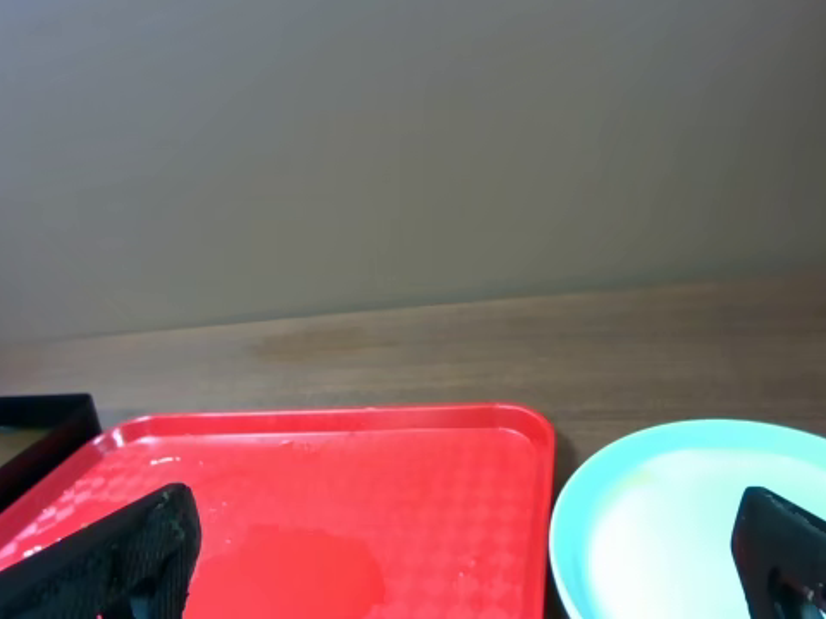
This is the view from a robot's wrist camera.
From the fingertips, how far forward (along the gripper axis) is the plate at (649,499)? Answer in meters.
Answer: It's 0.176 meters.
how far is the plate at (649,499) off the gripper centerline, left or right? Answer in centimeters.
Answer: That's 10.5 centimeters right.
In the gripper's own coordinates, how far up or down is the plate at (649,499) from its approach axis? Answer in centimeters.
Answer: The gripper should go 16.4 centimeters down.
